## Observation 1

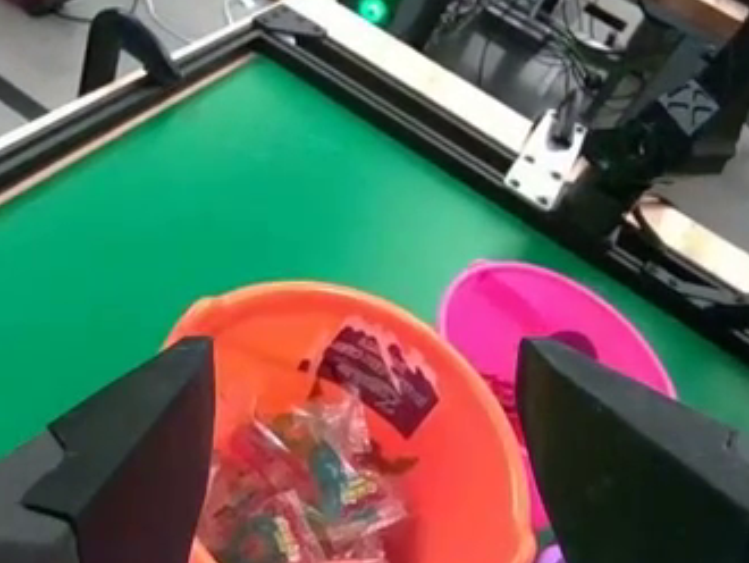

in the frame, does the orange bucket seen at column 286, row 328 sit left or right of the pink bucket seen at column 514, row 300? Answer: left
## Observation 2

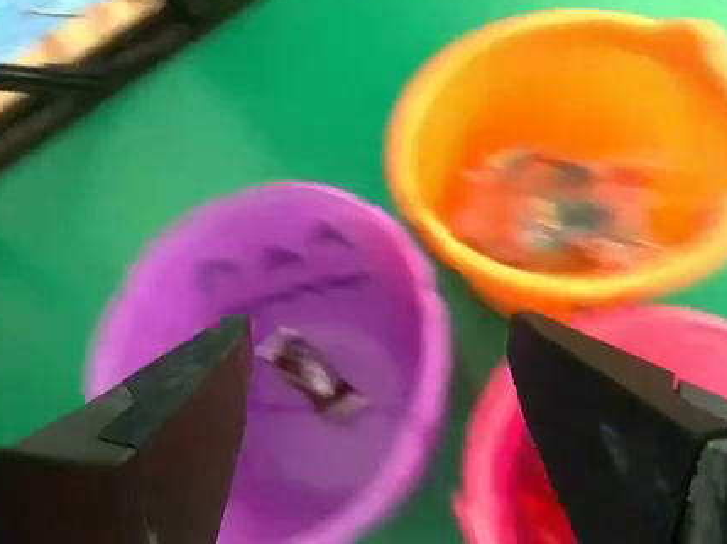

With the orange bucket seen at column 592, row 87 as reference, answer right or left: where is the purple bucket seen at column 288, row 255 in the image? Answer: left
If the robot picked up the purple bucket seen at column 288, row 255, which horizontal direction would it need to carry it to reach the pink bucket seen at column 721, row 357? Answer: right
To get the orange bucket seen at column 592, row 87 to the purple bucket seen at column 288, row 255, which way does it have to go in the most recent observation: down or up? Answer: down
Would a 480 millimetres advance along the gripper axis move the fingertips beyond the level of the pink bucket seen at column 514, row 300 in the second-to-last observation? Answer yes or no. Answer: yes
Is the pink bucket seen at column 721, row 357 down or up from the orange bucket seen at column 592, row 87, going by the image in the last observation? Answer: down
